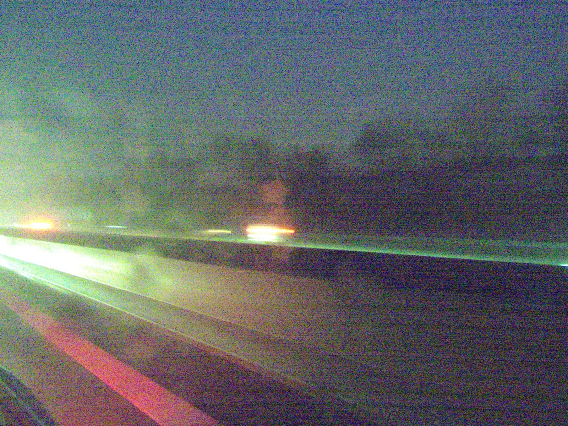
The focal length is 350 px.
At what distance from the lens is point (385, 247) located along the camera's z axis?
4.83m

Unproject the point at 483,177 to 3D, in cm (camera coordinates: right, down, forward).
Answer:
(1822, -317, 3156)

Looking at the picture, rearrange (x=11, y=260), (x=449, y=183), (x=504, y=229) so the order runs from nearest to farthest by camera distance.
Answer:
1. (x=11, y=260)
2. (x=504, y=229)
3. (x=449, y=183)

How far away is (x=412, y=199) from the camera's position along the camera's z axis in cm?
3464

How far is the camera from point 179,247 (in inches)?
336

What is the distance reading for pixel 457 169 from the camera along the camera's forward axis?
109 ft

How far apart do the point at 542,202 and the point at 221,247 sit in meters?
28.5

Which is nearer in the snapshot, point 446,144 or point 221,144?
point 446,144

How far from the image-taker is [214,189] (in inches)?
2322

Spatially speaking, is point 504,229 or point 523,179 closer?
point 504,229

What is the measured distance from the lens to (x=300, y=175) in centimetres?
4884

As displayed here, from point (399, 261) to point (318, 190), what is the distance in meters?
42.1

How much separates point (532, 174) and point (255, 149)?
40.5 metres

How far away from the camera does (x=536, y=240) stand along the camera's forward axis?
799 inches

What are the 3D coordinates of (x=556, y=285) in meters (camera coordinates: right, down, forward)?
(2.77, 0.72, 3.48)

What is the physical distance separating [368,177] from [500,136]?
49.3ft

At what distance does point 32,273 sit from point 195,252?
475 centimetres

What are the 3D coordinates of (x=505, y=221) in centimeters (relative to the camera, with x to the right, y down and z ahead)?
(1691, 63, 2628)

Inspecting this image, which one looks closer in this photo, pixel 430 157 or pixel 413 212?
pixel 413 212

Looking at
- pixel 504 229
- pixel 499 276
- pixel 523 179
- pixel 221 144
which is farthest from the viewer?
pixel 221 144

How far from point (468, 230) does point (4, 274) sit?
2794 centimetres

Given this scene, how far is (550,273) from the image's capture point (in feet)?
11.7

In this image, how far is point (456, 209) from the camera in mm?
30318
